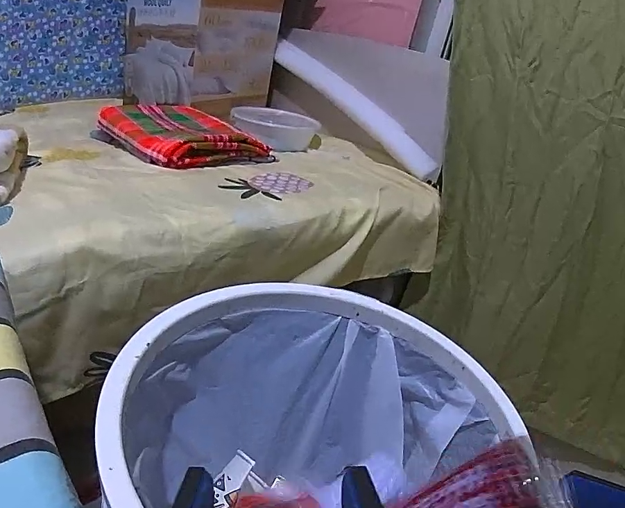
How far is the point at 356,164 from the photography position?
1.013 meters

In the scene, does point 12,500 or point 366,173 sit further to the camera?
point 366,173

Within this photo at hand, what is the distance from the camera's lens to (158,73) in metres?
1.106

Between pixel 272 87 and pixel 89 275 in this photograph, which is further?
pixel 272 87

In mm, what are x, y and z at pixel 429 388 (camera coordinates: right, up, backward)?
(86, -94, -291)

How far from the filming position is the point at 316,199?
0.742 metres

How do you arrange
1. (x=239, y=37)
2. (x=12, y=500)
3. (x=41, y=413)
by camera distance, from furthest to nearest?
(x=239, y=37) > (x=41, y=413) > (x=12, y=500)

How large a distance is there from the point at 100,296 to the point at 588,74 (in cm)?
96.5

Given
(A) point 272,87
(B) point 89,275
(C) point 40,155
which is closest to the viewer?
(B) point 89,275

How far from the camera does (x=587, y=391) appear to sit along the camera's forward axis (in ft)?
2.675

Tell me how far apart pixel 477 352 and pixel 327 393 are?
0.748 metres

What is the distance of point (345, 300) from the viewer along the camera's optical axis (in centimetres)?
30.6

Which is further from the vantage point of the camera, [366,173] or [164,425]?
[366,173]

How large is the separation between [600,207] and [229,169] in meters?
0.746

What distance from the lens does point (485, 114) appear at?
0.866 meters

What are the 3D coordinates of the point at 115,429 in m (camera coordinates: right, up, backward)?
(-0.085, -0.072, -0.157)

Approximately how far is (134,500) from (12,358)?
11.8 centimetres

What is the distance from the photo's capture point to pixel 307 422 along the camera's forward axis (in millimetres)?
305

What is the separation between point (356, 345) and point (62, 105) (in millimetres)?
1248

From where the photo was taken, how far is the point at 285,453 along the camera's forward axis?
299 millimetres

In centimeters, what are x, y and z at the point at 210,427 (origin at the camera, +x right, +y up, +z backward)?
(-7.0, -11.7, -26.8)

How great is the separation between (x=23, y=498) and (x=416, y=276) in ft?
3.074

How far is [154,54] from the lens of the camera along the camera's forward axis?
1.093 m
